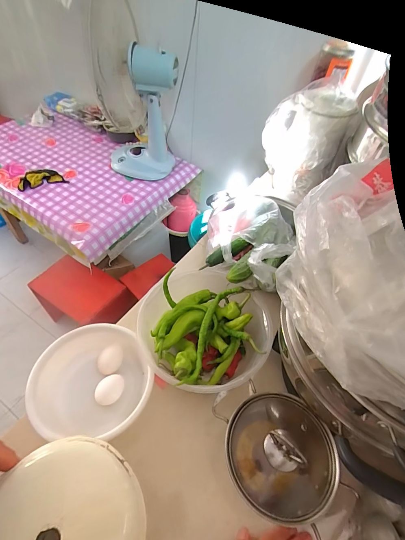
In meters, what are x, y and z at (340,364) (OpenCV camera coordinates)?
(0.126, 0.087, 0.258)

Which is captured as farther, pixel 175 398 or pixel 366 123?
pixel 366 123

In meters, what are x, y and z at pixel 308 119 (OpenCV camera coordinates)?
(0.257, -0.366, 0.687)

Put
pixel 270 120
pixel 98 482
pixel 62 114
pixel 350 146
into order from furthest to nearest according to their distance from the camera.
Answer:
1. pixel 62 114
2. pixel 270 120
3. pixel 350 146
4. pixel 98 482

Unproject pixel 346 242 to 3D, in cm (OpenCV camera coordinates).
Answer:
(12.3, -2.4, 24.3)

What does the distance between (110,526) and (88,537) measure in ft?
0.074

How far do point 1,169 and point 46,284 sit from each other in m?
0.545

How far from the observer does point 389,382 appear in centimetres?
23.1

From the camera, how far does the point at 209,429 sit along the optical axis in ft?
1.604

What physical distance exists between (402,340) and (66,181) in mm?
1277

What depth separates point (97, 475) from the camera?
0.340 m

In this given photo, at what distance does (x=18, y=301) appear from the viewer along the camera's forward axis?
1399mm

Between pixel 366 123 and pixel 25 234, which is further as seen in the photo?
pixel 25 234

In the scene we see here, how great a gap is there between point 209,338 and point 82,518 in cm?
30.8

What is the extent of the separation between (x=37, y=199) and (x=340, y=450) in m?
1.230

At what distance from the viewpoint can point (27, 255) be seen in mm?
1683

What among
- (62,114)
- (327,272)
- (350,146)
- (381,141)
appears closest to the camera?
(327,272)

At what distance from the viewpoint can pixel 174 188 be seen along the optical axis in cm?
124.7

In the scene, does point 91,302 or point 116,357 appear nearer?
point 116,357

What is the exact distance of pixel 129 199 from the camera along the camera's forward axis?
1149 millimetres

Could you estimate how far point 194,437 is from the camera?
19.16 inches

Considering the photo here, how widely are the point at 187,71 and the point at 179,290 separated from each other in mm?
881

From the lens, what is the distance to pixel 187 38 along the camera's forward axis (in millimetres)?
937
